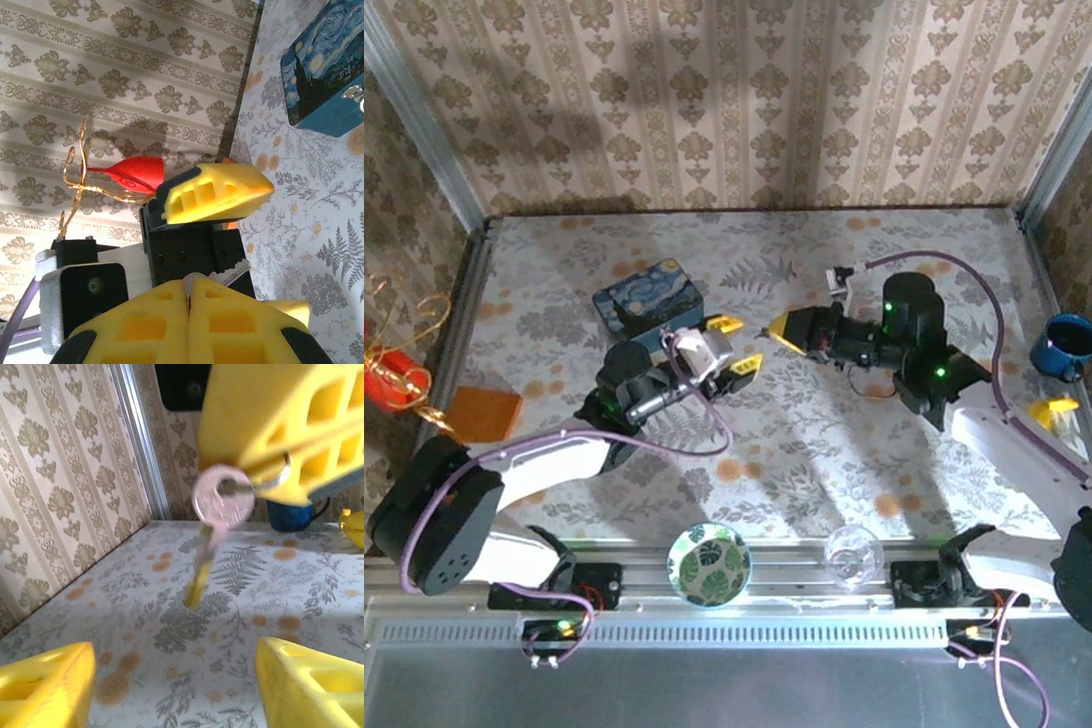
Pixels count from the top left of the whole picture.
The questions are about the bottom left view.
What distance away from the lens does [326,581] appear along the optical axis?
17.84 inches

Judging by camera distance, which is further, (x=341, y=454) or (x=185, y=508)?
(x=185, y=508)

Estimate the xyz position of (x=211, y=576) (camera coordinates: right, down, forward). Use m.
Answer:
(0.052, 0.055, 0.533)

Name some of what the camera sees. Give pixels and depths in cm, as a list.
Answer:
- key (221, 497): 7.8 cm

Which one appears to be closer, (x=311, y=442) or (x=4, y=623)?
(x=311, y=442)

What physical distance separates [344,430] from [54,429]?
0.629 metres

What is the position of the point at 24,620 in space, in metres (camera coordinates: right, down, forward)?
(-0.295, 0.140, 0.537)

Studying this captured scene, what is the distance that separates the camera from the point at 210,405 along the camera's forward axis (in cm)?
8.0

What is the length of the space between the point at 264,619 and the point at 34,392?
57.8 centimetres

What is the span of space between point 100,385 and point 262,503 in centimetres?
47.6

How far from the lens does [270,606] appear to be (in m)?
0.434

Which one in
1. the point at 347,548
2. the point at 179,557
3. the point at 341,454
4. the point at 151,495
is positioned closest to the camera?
the point at 341,454

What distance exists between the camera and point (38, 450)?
0.565m

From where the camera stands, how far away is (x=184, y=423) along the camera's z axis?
0.720 metres

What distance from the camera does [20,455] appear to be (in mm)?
535

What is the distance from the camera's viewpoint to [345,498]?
624 mm

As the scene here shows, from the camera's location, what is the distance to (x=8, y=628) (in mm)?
529

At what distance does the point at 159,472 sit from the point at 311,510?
0.421 m
